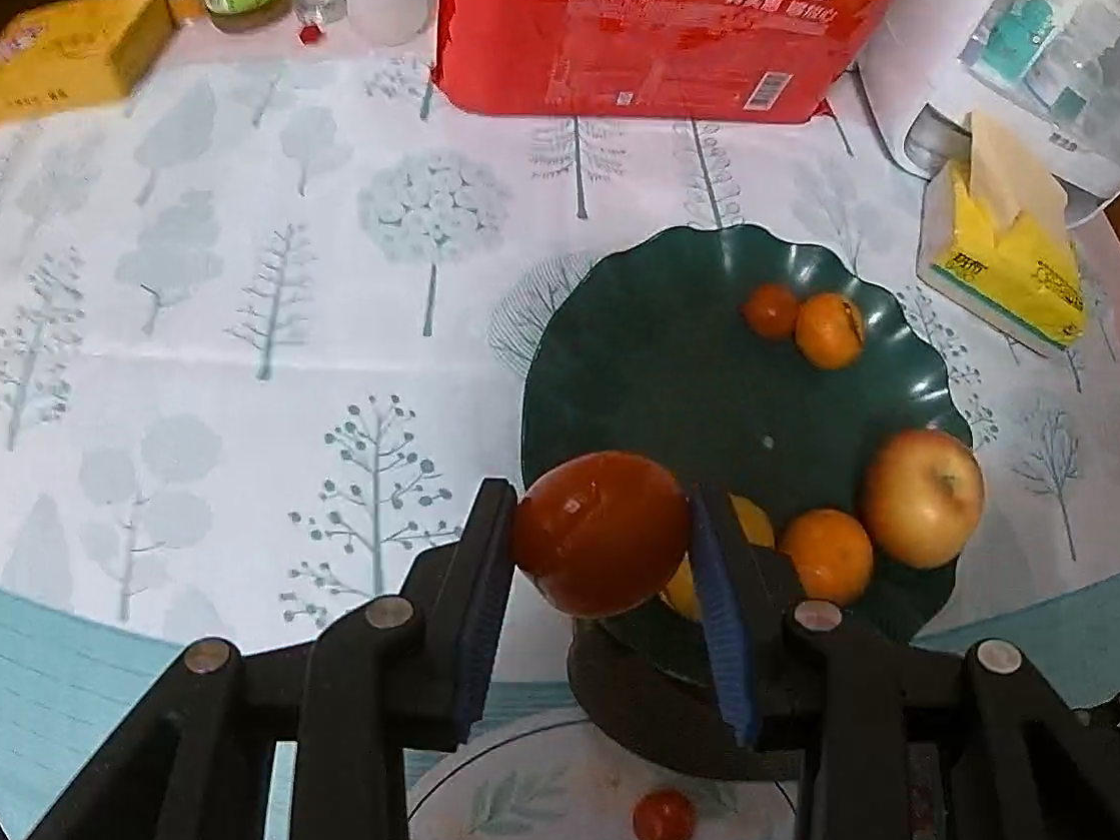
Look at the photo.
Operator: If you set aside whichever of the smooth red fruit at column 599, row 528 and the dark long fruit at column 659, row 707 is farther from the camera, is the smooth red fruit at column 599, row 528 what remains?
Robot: Yes
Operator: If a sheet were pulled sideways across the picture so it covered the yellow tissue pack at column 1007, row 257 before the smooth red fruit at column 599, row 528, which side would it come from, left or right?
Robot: Right
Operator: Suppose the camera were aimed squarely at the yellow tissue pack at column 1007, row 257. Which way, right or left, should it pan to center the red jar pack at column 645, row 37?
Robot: Left
